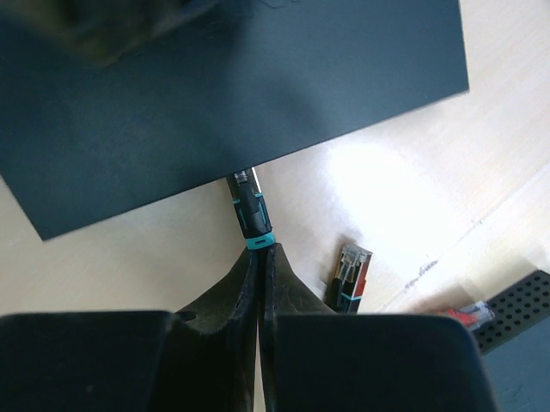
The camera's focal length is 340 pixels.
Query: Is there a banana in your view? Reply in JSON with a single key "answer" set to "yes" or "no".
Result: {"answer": "no"}
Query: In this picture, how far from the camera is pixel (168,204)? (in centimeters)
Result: Its depth is about 14.3 cm.
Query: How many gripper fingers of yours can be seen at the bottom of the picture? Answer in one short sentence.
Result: Two of my gripper fingers can be seen.
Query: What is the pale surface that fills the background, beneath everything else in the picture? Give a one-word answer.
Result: Table
